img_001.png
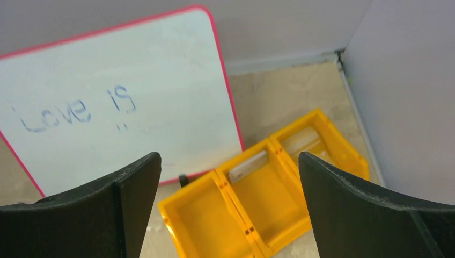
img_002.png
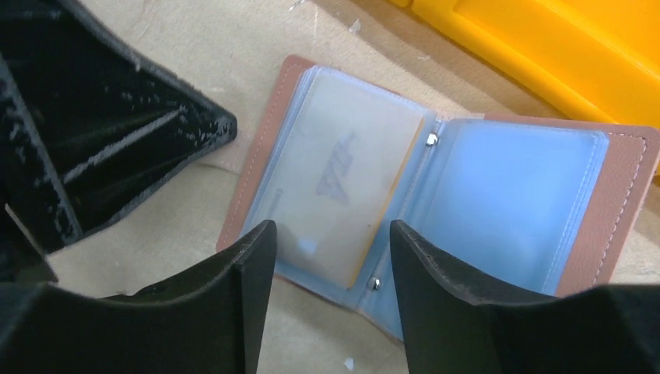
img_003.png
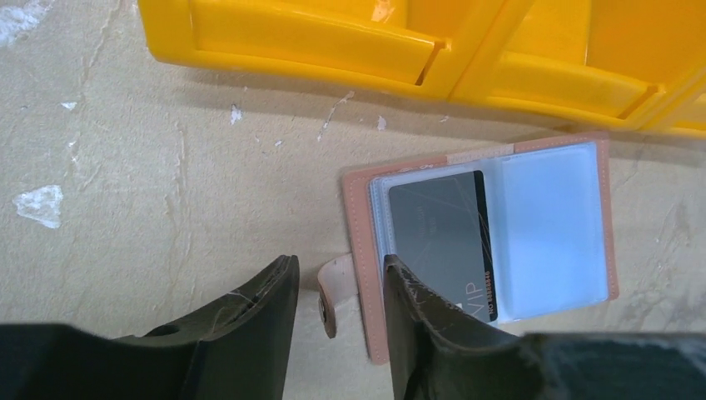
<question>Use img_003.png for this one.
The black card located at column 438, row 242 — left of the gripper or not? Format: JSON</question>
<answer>{"value": false}</answer>
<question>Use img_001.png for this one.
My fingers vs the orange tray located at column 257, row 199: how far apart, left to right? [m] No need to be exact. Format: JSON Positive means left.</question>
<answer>{"left_m": -0.06}</answer>
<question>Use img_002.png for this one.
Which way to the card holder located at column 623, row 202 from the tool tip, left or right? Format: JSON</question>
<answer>{"value": "right"}</answer>
